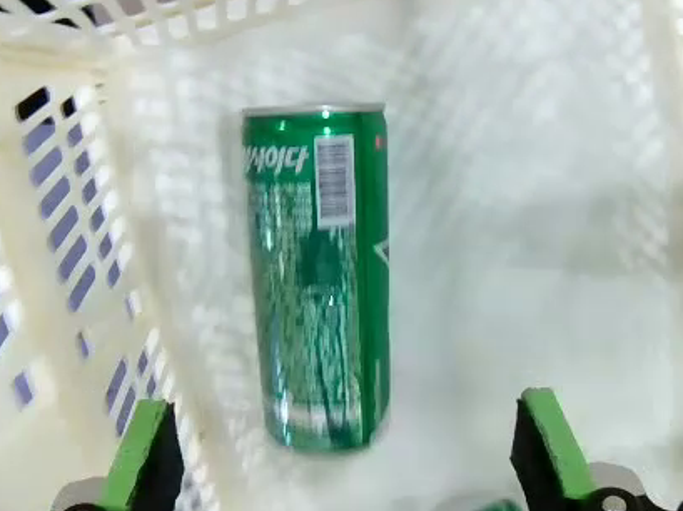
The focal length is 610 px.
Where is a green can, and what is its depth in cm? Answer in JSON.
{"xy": [313, 157], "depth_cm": 18.9}
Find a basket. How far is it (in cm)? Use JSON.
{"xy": [613, 30], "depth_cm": 21.3}
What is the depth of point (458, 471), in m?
0.271
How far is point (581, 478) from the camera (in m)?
0.101
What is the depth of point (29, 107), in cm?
18.7
